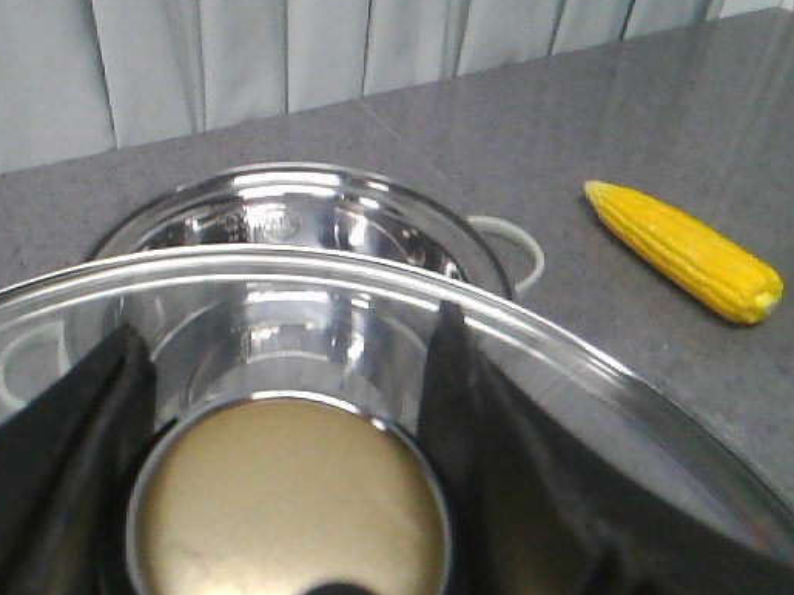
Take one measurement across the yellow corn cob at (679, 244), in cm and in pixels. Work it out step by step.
Real span ≈ 4.9 cm
Endpoints: (661, 272), (697, 219)
Span in pixels = √((697 - 661)² + (272 - 219)²) = 64 px
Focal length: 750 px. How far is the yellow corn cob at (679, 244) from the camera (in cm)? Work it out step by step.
Depth = focal length · real span / span in pixels = 750 · 4.9 / 64 = 57.4 cm
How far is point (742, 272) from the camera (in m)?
0.549
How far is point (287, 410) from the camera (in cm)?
10.7
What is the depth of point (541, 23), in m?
0.914
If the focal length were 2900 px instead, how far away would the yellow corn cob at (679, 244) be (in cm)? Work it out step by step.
Depth = focal length · real span / span in pixels = 2900 · 4.9 / 64 = 222.0 cm
